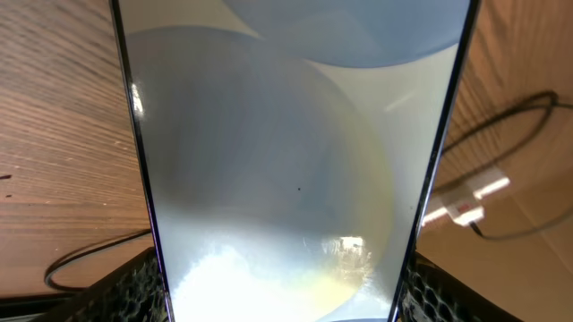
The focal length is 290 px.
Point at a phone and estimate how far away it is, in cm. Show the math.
Position in the image: (286, 161)
Opposite edges: (141, 161), (438, 161)
Apparent size = 438 - 141 = 297 px
True size ≈ 7.8 cm
Distance = focal length · true size / apparent size = 290 · 7.8 / 297 = 7.6 cm
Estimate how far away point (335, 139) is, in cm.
7.3
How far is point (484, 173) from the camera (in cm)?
47.6
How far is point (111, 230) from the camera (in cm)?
24.1
